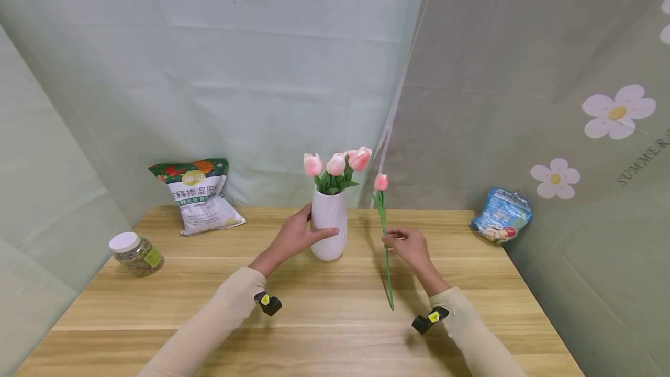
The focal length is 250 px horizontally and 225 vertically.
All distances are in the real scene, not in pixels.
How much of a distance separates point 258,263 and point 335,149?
1.099 ft

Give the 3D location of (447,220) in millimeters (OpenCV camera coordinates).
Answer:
(313, 108, 756)

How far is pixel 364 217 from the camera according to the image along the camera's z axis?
0.738 m

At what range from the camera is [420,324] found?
447mm

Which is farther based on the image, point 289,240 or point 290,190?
point 290,190

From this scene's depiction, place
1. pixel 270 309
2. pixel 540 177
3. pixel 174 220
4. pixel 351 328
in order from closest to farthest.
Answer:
pixel 270 309 → pixel 351 328 → pixel 540 177 → pixel 174 220

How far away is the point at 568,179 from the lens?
0.544 metres

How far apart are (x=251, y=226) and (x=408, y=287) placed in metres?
0.445

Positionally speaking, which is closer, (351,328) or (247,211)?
(351,328)

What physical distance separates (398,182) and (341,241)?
0.269 metres

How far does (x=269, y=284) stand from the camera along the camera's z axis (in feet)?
1.848

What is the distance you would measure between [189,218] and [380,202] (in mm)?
473

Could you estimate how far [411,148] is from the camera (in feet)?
2.059

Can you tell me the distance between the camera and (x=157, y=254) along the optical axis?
55.3cm

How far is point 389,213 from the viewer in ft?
2.492

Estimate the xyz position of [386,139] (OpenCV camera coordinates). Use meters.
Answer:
(0.101, -0.135, 0.605)

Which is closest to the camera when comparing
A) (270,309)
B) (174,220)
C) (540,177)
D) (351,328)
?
(270,309)

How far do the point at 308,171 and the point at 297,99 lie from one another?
0.700 feet

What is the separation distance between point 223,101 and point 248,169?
0.645ft

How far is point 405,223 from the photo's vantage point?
73.1 cm

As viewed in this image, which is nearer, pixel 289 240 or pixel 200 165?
pixel 289 240

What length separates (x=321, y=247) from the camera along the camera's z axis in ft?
1.833

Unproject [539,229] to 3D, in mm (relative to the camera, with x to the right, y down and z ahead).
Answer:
(504, 118, 640)
